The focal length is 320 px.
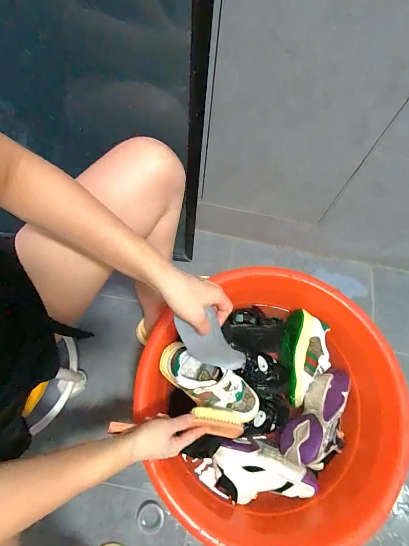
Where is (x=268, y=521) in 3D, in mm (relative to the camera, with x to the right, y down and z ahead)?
(117, 454, 578)

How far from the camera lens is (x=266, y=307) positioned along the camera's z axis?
76.8cm

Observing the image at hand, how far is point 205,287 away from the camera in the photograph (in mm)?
422

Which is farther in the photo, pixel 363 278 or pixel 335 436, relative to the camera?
pixel 363 278

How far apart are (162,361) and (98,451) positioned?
0.688ft

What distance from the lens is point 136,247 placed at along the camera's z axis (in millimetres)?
386

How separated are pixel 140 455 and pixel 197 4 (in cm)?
58.7

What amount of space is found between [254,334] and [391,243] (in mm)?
438

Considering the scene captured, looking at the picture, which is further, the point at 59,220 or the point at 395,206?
the point at 395,206

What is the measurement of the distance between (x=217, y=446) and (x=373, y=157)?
61.7cm

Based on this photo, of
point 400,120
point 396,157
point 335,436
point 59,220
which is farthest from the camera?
point 335,436

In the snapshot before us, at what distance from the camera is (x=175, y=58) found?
460 mm

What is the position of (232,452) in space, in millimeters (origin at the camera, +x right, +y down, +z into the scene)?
(55, 350, 618)

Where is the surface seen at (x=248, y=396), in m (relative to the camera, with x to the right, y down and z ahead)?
(0.085, 0.241, 0.618)

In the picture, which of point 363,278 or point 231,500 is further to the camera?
point 363,278

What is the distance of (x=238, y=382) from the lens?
62.0cm

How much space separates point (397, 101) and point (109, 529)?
0.912m

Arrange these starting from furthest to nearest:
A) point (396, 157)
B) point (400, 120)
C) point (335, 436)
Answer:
point (335, 436), point (396, 157), point (400, 120)

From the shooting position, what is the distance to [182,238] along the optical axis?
76.0 cm

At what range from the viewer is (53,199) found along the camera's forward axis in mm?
367

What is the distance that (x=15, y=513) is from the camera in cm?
34.0

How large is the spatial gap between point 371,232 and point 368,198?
0.135 metres

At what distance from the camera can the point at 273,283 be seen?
71.4 centimetres
